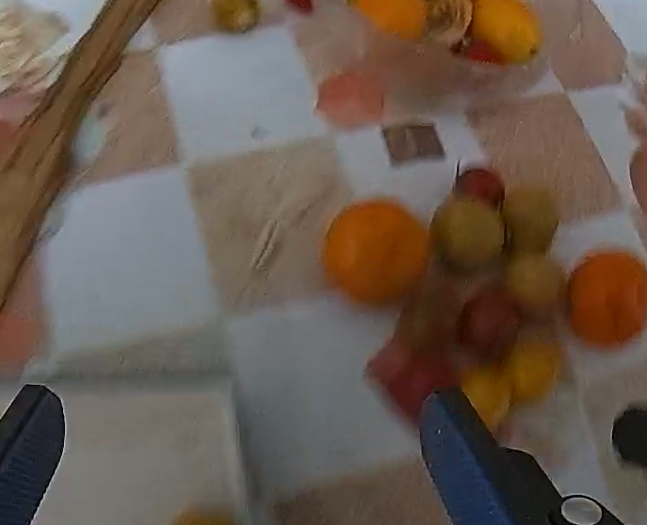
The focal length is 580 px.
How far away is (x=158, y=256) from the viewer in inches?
8.29

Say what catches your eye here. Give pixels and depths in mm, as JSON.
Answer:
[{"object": "white tray", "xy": [105, 444], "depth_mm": 179}, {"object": "long wooden board", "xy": [123, 20], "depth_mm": 241}]

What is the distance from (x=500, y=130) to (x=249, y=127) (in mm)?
114

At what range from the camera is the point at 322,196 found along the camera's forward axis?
9.01 inches

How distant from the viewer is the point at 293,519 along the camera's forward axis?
0.184 metres

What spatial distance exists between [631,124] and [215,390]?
24.1 cm

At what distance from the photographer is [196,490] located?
7.10 inches

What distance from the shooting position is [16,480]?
0.081m

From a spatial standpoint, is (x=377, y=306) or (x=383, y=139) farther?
(x=383, y=139)

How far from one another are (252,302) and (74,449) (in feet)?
0.270

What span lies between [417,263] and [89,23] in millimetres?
191

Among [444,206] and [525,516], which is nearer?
[525,516]

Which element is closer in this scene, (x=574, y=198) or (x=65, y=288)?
(x=65, y=288)

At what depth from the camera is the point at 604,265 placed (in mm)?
202

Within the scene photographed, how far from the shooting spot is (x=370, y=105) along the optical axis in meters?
0.248

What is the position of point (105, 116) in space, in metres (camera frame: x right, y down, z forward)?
(-0.092, -0.062, 0.229)

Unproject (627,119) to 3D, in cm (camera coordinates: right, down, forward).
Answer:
(16.2, -7.2, 26.9)

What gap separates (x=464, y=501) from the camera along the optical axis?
3.57 inches
